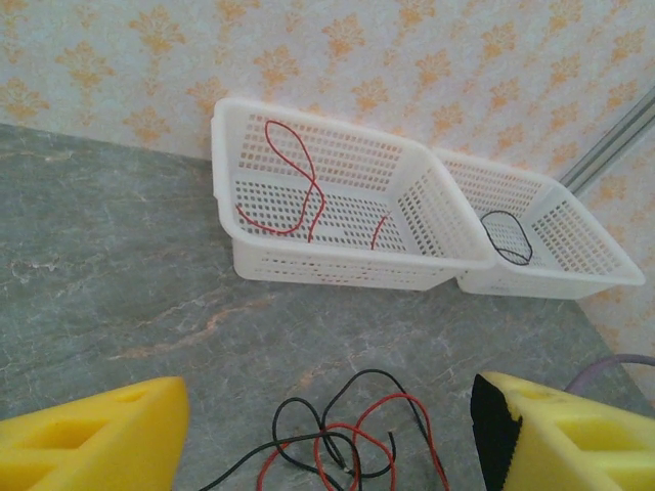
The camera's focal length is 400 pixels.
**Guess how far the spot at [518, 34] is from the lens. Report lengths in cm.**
Roughly 55.6 centimetres.

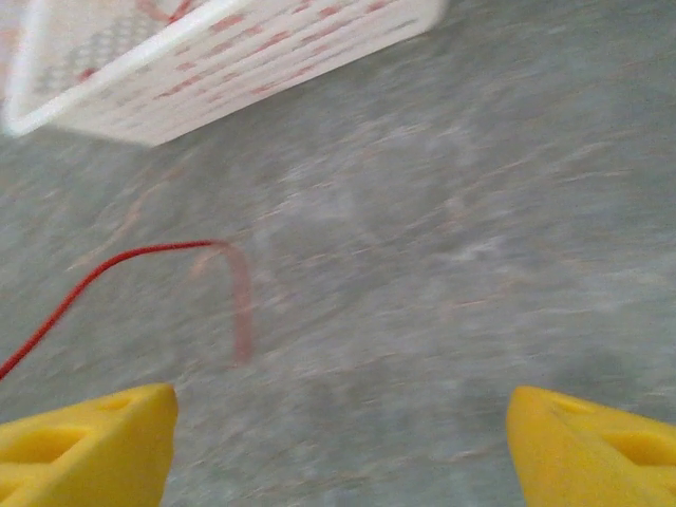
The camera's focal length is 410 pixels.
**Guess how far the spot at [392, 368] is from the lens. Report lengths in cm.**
Roughly 22.1 centimetres.

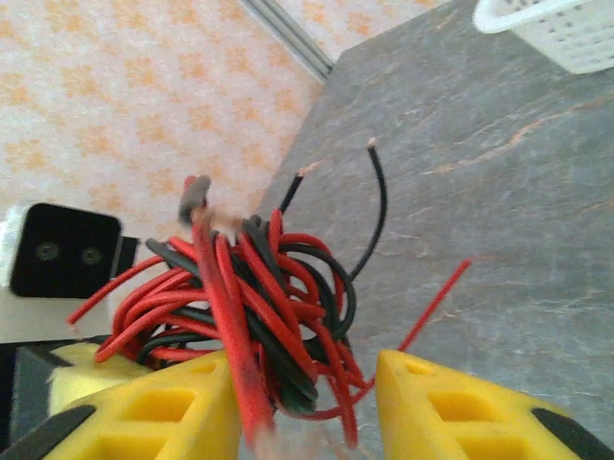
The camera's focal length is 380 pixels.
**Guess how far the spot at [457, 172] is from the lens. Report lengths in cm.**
Roughly 38.2 centimetres.

